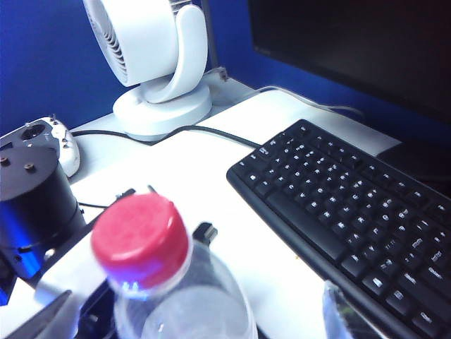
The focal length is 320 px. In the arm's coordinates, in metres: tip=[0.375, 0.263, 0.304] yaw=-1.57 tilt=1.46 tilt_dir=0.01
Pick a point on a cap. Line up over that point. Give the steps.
Cap: pixel (140, 241)
Where the gripper would land: below the image
Error right in the image: about -0.019 m
Error up in the image: about 0.012 m
Image right, in the arm's axes = (cos(yaw), sin(yaw)) = (cos(-1.57), sin(-1.57)) = (0.001, -1.000)
Image up, in the arm's axes = (-sin(yaw), cos(yaw)) = (1.000, 0.001)
Move = error right * image right + error up * image up = -0.019 * (0.001, -1.000) + 0.012 * (1.000, 0.001) = (0.012, 0.019) m
Target = tip + move = (0.375, 0.263) + (0.012, 0.019) = (0.387, 0.282) m
Length of the move = sqrt(0.012^2 + 0.019^2) = 0.022 m
Lined up before moving (within 0.02 m)? 0.022 >= 0.02, so no
